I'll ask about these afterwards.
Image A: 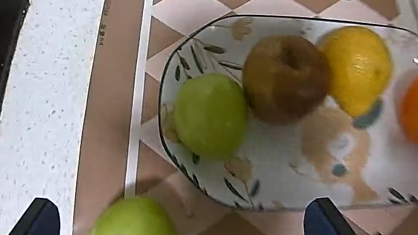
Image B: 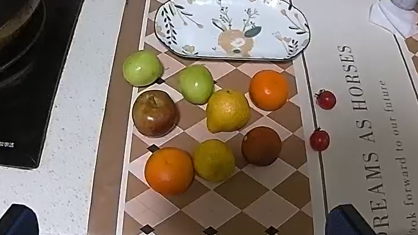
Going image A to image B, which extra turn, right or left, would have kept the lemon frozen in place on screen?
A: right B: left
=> B
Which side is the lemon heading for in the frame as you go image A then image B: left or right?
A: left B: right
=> A
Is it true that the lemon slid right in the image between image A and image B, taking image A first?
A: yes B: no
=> B
